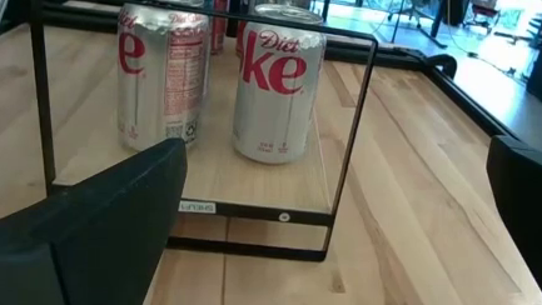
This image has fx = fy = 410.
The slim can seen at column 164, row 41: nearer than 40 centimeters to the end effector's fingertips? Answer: yes
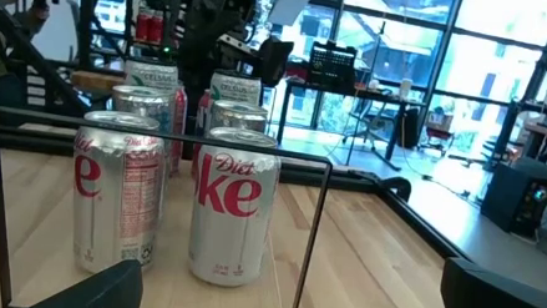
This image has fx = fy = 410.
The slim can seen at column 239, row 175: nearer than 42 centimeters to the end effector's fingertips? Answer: yes
